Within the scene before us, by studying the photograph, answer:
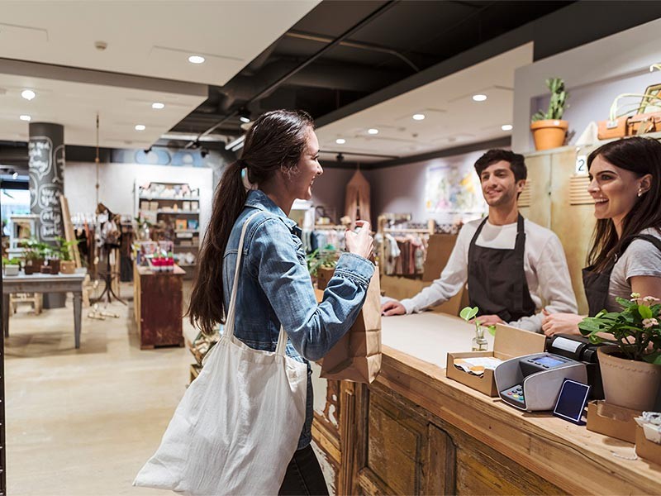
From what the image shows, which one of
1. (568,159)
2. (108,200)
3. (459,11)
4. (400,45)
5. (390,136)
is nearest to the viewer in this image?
(568,159)

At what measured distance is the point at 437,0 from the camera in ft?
19.8

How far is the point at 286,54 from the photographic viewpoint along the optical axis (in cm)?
777

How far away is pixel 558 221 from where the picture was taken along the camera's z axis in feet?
11.6

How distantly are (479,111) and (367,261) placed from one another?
670 cm

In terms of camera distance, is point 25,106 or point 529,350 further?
point 25,106

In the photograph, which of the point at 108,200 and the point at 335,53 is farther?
the point at 108,200

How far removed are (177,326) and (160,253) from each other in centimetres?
107

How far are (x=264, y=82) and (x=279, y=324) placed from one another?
24.0ft

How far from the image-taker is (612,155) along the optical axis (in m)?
2.12

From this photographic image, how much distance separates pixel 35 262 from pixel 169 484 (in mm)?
5687

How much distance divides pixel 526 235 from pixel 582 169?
0.97 metres

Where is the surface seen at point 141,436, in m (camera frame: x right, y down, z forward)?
(-1.34, 1.34, 3.78)

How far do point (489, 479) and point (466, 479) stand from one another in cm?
11

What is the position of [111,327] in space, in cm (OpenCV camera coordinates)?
(-307, 112, 748)

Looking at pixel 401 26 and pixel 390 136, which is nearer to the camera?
pixel 401 26

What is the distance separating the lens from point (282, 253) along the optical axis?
1358 millimetres

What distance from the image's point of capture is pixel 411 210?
42.5ft

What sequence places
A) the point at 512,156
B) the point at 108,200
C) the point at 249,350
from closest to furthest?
the point at 249,350, the point at 512,156, the point at 108,200

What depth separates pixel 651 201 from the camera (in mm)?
2014

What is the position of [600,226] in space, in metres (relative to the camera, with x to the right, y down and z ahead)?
(1.18, -0.09, 2.34)

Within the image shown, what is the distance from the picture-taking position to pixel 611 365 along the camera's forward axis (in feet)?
3.88

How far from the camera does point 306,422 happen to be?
1.53 m
